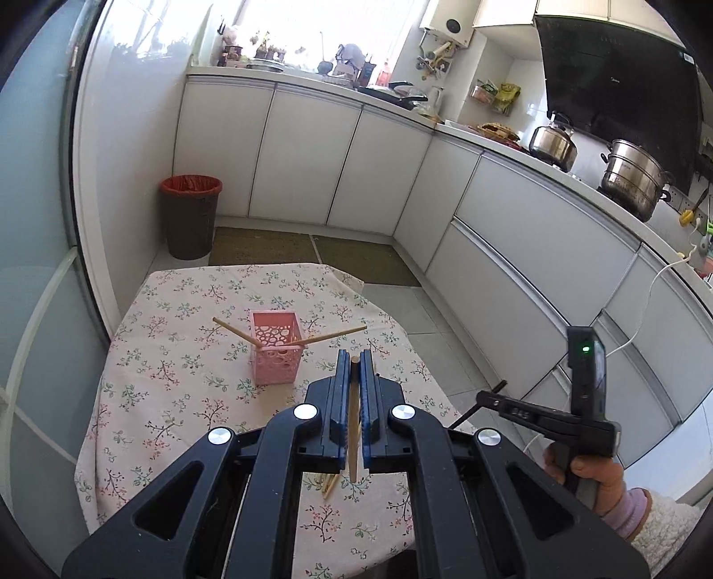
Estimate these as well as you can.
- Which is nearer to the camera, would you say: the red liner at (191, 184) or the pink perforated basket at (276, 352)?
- The pink perforated basket.
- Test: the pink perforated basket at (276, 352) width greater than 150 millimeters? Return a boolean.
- False
